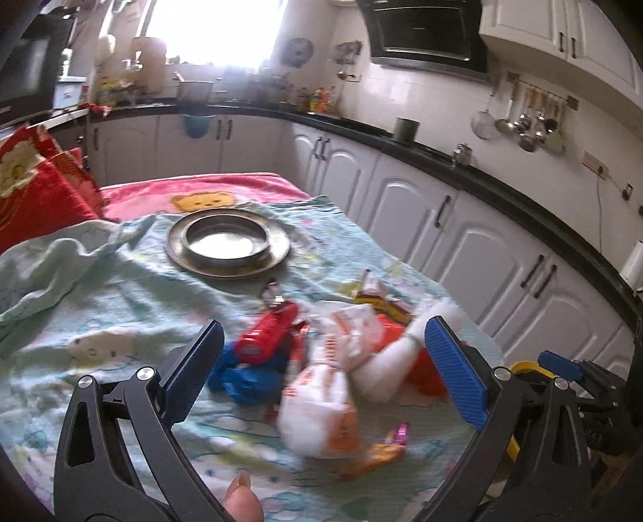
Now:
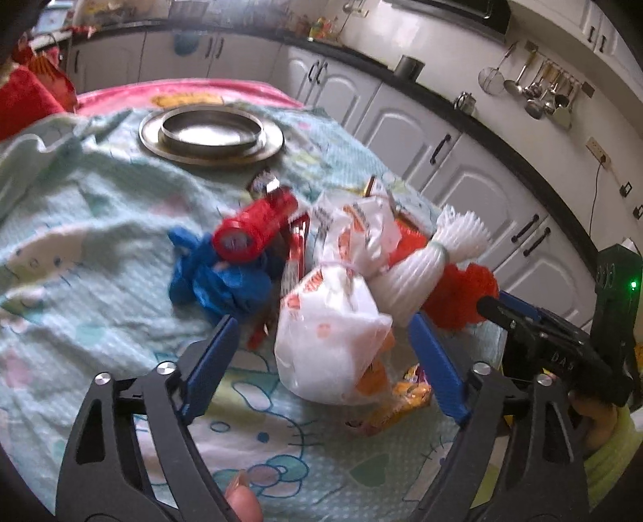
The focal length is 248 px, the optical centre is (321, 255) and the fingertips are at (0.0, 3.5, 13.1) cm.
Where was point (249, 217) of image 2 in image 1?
[259, 331]
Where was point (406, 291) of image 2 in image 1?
[382, 377]
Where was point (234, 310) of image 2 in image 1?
[252, 397]
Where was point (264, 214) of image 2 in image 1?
[271, 326]
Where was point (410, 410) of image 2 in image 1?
[383, 464]
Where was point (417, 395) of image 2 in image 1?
[388, 453]
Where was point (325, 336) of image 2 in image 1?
[309, 416]
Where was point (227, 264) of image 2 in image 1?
[246, 365]
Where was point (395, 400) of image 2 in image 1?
[368, 456]
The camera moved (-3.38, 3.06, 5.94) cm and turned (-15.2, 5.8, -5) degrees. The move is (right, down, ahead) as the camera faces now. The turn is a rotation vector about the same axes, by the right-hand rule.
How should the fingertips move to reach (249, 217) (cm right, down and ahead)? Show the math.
In image 1: (259, 331)
Lens distortion: too large to triangulate
Depth: about 15.8 cm
Right of the camera: about -4.8 cm
Down from the camera: about -2.5 cm
Offset = (right, down, depth) - fingertips = (-4.8, -2.5, 15.8) - (0.0, 3.5, 13.1) = (-4.8, -6.0, 2.7) cm
Between the fingers? no
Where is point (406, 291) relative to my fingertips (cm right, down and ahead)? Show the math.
In image 1: (382, 377)
Lens distortion: significant, but it mostly cancels in the depth
With the camera's turn undone = (382, 377) rotated by (15.2, -5.8, 5) degrees = (345, 305)
Disparity in x = 345 - 406 = -61 px
Pixels from centre = 345 - 321 = 24 px
Depth = (focal length * move right - pixels from centre * move ahead) / disparity = (248 * (-3.38) - 24 * 5.94) / (-61) = (-838.24 - 142.56) / (-61) = -980.8 / (-61) = 16.1 cm
Right of the camera: about 5.9 cm
Down from the camera: about 2.4 cm
Offset = (right, down, depth) - fingertips = (5.9, 2.4, 16.1) - (0.0, 3.5, 13.1) = (5.9, -1.1, 3.0) cm
Between the fingers? no
